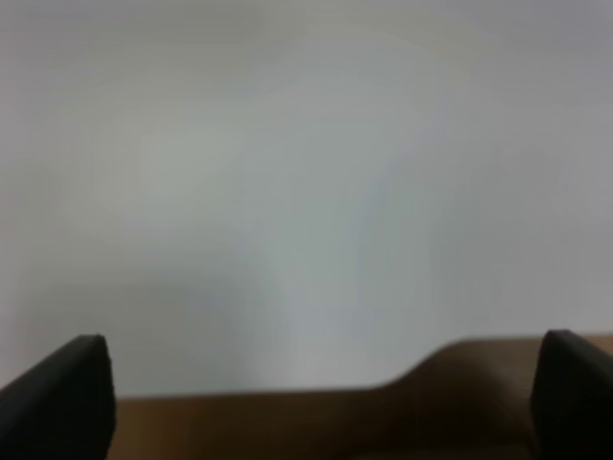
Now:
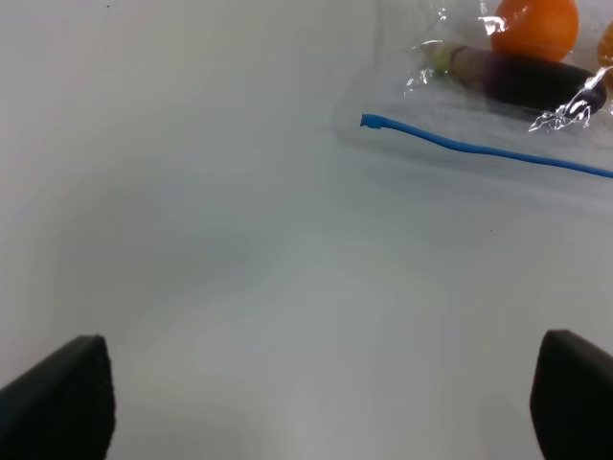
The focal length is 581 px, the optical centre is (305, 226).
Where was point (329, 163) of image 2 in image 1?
out of view
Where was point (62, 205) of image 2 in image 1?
out of view
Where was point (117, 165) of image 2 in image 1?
out of view
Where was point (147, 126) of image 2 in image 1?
out of view
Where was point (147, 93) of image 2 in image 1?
out of view
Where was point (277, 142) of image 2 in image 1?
out of view
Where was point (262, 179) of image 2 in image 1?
out of view
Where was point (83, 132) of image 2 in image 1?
out of view
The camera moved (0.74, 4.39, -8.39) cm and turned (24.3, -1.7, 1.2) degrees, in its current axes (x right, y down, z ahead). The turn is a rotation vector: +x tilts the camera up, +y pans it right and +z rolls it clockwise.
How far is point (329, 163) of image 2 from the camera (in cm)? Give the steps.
Match in image 1: out of view, so can't triangulate
Estimated depth ≈ 41.4 cm
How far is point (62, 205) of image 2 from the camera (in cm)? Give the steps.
Match in image 1: out of view, so can't triangulate
Estimated depth ≈ 39.2 cm
